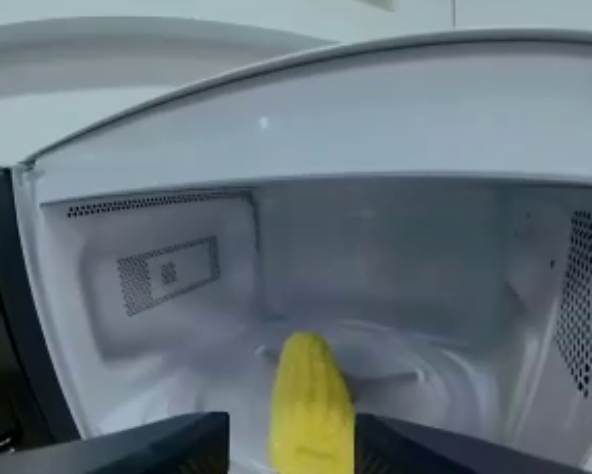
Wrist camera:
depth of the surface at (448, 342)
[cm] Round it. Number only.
31
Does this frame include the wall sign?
no
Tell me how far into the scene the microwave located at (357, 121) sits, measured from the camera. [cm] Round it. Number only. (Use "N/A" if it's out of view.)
8
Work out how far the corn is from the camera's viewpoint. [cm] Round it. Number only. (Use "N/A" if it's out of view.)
15
